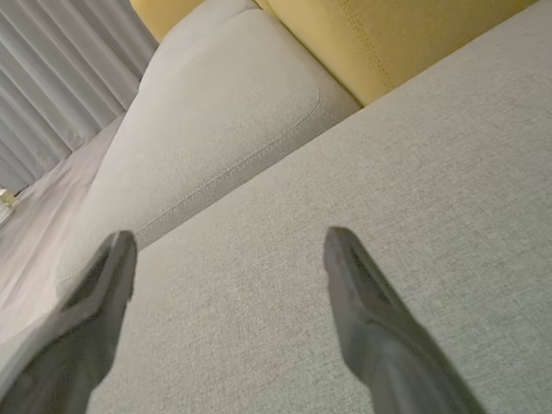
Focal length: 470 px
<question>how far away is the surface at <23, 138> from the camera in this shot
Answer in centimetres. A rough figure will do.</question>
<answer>385 cm.</answer>
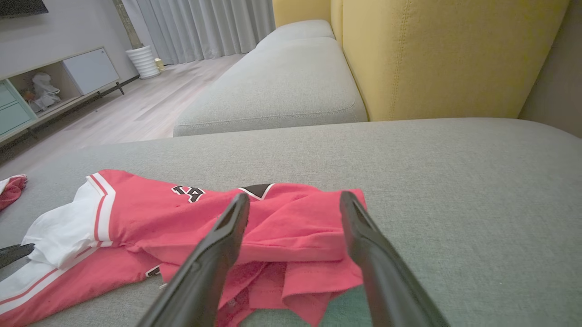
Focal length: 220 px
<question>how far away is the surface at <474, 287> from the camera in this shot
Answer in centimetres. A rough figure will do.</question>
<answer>17 cm.</answer>
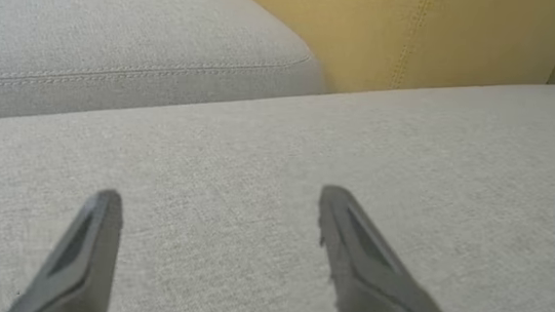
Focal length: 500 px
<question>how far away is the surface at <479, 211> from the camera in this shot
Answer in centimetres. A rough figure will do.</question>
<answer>26 cm.</answer>
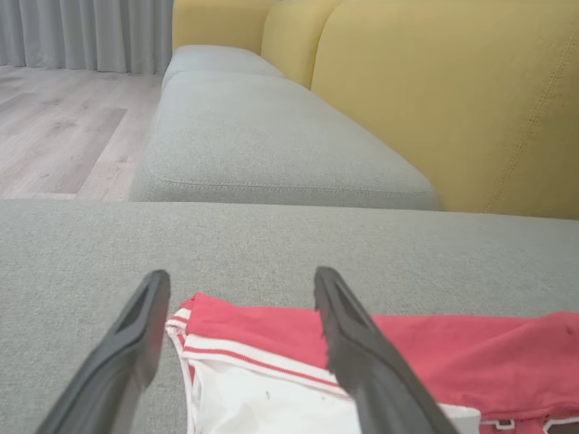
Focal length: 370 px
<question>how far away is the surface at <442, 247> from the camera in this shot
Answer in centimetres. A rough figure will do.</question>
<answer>41 cm.</answer>
